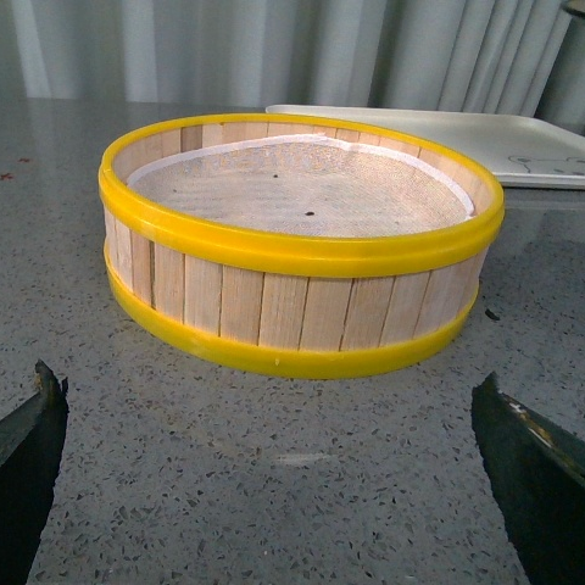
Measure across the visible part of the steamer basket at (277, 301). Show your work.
Physical span ≈ 18.0 cm
Opposite edges: (106, 228), (482, 264)
Span in the image = √((482 - 106)² + (264 - 228)²) = 378 px
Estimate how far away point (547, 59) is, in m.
0.685
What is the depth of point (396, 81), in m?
0.714
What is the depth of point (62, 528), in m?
0.153
